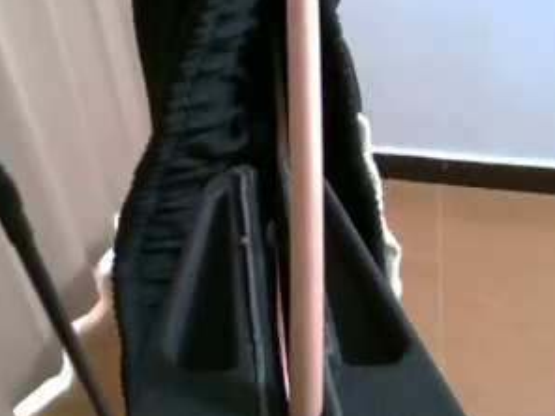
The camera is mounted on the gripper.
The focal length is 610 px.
Q1. The spot at (495,252) is how far from the camera? (Unit: centimeters) Tell me briefly.
A1. Estimated at 159 centimetres.

Q2. Not the pixel distance, the real one: how far is the spot at (473,317) from the spot at (495,252)? (Unit: centimeters) Tell me briefly.
A2. I get 22 centimetres.

Q3. depth from camera for the spot at (75,246)
(Unit: centimeters) Tell me briefly.
A3. Its depth is about 136 centimetres.

Q4. What's the camera's distance to the spot at (434,270)? (Unit: centimeters) Tell me briefly.
A4. Looks like 155 centimetres.

Q5. Give the depth of the spot at (68,165) relative to the camera. (Unit: centimeters) Tell me briefly.
A5. The camera is 128 centimetres from the spot at (68,165).

Q6. Calculate the distance from the spot at (434,270) to the spot at (75,246). (Unit: centimeters) Tell me briefly.
A6. roughly 87 centimetres

Q7. Compute the depth of the spot at (490,272) in camera coordinates. (Unit: centimeters) Tell me briefly.
A7. The depth is 154 centimetres.

